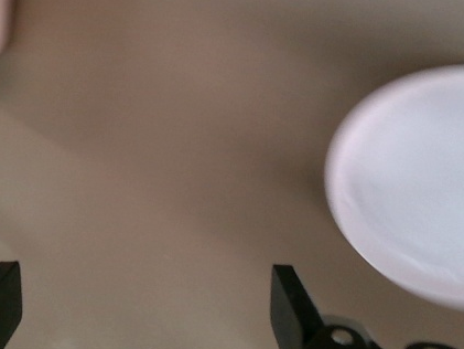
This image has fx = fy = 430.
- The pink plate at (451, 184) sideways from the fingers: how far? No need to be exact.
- Right by 22 centimeters
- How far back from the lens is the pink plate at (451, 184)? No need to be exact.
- 32 centimeters
